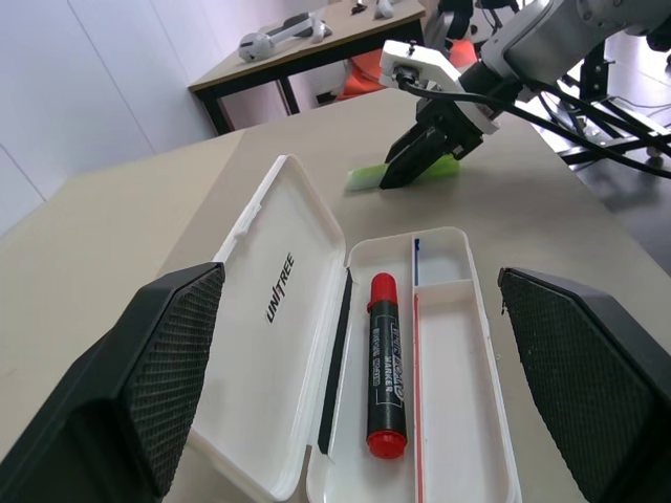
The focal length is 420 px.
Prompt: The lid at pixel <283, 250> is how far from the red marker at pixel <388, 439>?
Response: 11.9 cm

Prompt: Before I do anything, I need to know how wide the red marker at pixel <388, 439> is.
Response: 1.7 cm

